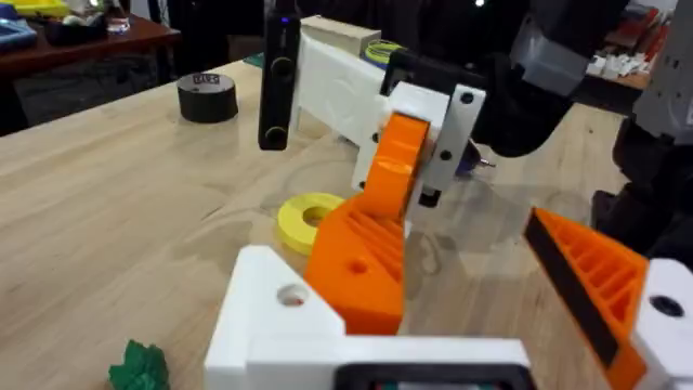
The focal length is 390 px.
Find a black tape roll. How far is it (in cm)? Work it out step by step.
Pixel: (206, 88)
Opposite edges: (180, 101), (235, 94)
Size in pixels = √((235 - 180)² + (101 - 94)²) = 55 px
Real size ≈ 8.0 cm
Distance = focal length · real size / size in pixels = 390 · 8.0 / 55 = 56.7 cm
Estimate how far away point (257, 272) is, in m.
0.14
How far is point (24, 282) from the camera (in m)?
0.34
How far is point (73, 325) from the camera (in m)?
0.31
